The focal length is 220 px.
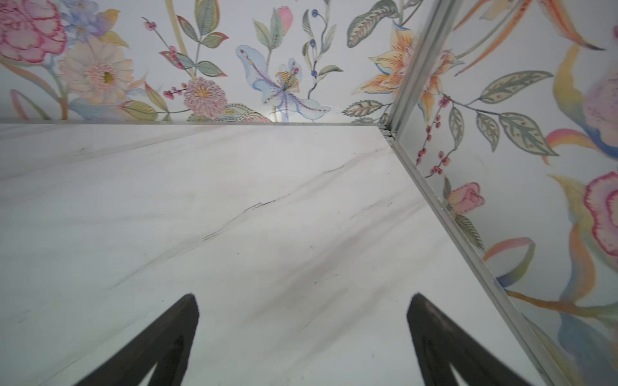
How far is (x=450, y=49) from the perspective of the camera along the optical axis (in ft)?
1.371

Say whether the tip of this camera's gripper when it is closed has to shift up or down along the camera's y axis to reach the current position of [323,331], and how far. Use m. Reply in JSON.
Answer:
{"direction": "down", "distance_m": 0.100}

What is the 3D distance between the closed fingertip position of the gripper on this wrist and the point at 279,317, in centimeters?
17.0

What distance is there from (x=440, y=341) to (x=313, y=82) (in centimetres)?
50.8

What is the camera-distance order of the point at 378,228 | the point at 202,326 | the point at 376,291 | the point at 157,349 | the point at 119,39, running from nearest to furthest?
the point at 157,349 < the point at 202,326 < the point at 376,291 < the point at 378,228 < the point at 119,39

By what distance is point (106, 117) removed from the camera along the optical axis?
47.8 cm

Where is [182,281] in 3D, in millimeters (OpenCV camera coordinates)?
(-138, 108, 251)

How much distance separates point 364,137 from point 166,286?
0.438 metres

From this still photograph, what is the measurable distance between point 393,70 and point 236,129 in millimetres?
381

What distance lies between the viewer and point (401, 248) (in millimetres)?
313

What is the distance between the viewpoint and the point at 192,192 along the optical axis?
339mm

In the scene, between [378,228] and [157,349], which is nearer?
[157,349]

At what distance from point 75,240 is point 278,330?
27.8 cm

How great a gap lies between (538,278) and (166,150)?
0.609m

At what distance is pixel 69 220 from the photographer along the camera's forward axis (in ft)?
0.950

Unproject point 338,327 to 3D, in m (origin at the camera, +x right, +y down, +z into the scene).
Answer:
(0.042, 0.150, 0.238)

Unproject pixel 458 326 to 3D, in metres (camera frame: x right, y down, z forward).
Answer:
(0.052, 0.045, 0.071)

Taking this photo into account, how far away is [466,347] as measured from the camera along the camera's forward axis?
6.4 centimetres

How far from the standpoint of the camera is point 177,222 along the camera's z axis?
0.989 feet

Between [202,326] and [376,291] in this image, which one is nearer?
[202,326]

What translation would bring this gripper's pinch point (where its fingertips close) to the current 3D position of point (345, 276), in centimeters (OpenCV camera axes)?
(5.8, 6.2, 18.2)

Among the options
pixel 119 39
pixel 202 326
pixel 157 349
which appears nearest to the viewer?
pixel 157 349

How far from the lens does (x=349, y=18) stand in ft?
1.392

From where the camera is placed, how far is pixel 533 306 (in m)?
0.297

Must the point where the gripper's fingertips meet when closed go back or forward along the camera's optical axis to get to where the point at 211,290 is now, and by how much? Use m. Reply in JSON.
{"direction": "forward", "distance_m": 0.153}

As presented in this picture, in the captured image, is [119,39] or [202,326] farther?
[119,39]

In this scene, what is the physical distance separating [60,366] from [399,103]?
0.664m
